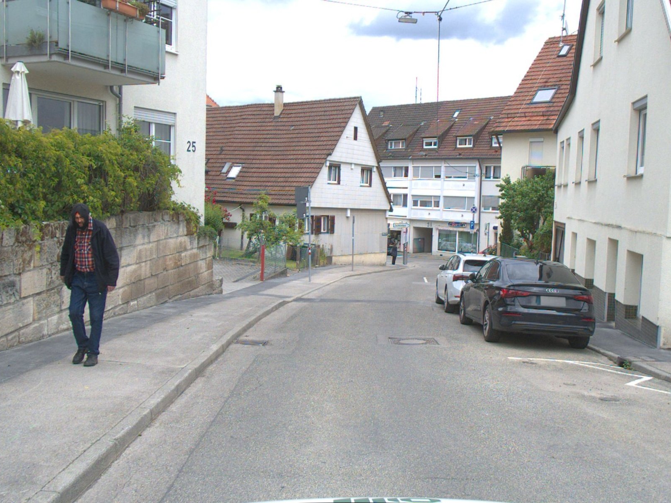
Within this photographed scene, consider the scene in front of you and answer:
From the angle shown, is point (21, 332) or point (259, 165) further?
point (259, 165)

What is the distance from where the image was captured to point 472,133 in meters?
63.4

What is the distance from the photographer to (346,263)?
43.3m

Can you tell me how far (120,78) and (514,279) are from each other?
8.26 m

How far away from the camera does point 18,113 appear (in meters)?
11.7

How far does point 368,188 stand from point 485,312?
32698mm

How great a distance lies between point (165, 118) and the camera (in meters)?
16.4

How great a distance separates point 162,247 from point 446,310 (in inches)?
290

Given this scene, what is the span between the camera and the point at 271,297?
19.4m

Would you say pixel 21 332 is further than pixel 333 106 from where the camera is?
No

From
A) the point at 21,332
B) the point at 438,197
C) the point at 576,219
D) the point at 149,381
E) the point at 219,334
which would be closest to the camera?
the point at 149,381

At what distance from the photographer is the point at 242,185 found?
43.1 metres

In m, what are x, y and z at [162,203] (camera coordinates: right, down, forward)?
(-3.38, -0.88, 13.30)

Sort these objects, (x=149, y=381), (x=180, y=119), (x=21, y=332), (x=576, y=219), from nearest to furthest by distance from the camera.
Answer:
1. (x=149, y=381)
2. (x=21, y=332)
3. (x=180, y=119)
4. (x=576, y=219)

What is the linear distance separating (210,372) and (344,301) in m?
11.0

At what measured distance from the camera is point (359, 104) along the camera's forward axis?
42.4m

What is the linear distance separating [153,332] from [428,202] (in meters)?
58.4

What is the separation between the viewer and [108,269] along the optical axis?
7.44 metres

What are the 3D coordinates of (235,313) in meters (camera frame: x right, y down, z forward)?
(-2.04, 1.21, 13.96)

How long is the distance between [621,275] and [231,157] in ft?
114

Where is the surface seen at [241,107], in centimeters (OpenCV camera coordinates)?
(-671, -983, 4849)

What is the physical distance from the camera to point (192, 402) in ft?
22.3

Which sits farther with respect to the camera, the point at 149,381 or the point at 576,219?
the point at 576,219
